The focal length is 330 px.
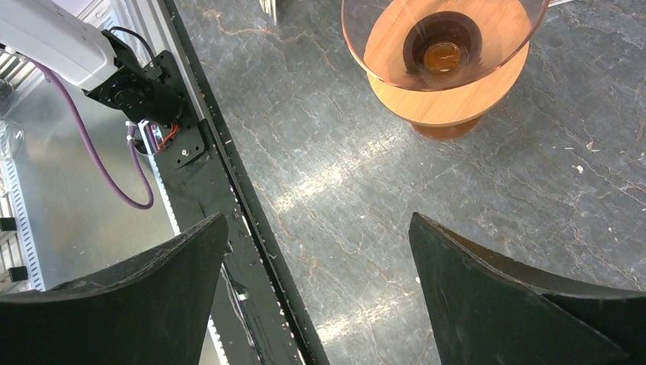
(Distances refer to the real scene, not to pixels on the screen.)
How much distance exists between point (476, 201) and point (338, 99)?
0.695ft

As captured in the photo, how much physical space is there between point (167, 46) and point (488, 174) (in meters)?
0.538

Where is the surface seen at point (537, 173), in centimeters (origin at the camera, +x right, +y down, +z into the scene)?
(22.9, -1.0, 34.6)

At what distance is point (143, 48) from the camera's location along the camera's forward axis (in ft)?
1.876

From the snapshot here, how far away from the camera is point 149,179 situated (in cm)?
54.9

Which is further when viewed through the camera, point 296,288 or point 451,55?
point 296,288

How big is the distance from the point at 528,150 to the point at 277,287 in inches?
13.80

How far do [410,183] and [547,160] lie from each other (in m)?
0.143

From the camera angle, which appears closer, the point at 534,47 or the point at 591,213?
the point at 591,213

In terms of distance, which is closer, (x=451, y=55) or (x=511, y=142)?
(x=451, y=55)

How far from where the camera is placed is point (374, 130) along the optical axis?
16.31 inches

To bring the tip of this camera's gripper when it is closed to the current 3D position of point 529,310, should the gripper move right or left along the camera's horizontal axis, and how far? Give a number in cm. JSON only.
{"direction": "right", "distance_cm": 4.4}

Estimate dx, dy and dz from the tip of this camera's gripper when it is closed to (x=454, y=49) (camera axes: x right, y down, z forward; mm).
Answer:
(108, -125, 112)

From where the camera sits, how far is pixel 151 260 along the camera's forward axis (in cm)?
9.3

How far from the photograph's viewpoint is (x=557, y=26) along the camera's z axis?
34.9 cm

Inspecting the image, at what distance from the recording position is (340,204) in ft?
1.392

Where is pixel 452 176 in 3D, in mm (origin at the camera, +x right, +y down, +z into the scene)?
(151, -7, 377)

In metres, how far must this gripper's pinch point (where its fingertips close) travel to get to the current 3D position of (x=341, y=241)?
0.278

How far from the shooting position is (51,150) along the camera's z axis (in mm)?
653

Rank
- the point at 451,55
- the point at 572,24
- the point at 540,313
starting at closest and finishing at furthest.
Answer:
the point at 540,313 → the point at 451,55 → the point at 572,24

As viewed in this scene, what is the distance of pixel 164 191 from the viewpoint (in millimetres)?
532

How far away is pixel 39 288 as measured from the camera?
63.0 cm

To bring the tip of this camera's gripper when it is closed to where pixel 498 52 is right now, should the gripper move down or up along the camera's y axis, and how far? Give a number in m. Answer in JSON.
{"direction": "up", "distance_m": 0.113}

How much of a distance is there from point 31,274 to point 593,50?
96.3 centimetres

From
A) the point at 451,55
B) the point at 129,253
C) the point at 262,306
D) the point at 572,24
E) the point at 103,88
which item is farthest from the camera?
the point at 129,253

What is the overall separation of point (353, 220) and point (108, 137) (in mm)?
481

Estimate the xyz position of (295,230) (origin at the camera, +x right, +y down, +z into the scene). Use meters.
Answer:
(-0.035, 0.064, 0.445)
